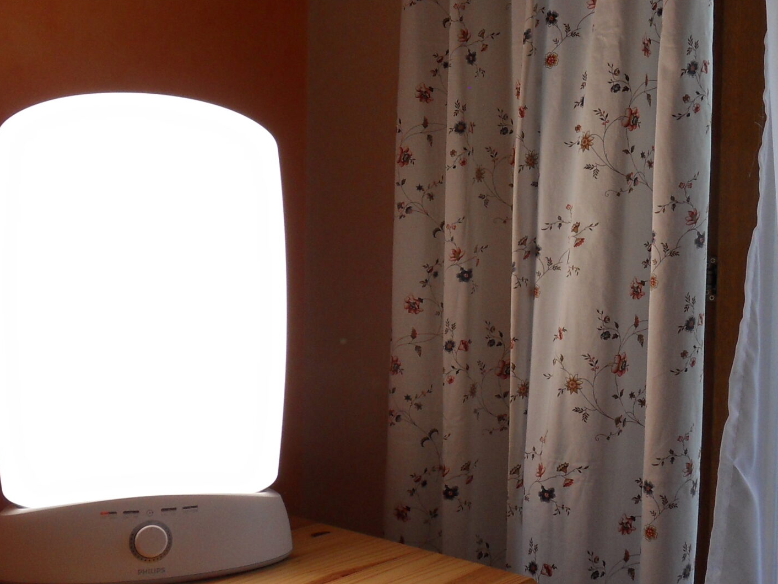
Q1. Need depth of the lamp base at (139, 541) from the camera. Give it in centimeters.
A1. 124.3

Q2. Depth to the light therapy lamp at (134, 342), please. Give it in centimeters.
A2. 125.5

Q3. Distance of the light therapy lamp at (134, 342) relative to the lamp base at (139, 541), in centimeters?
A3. 19.8

